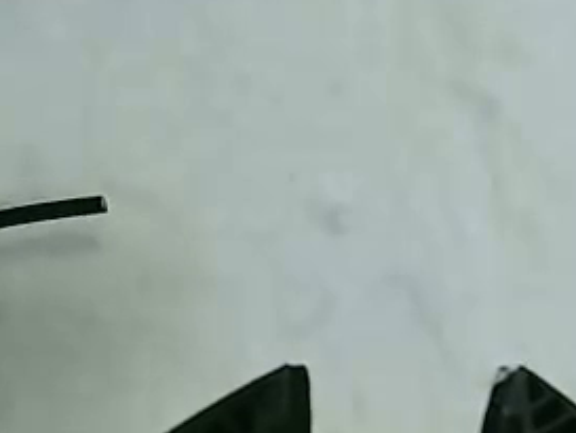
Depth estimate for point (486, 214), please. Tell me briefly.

It's 22.9 cm away.

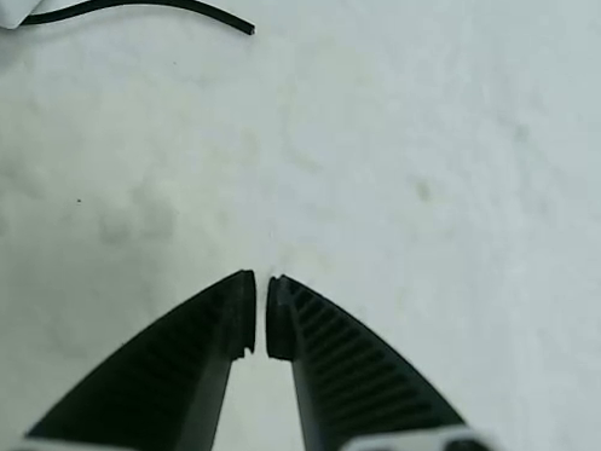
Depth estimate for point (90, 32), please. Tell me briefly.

It's 24.0 cm away.

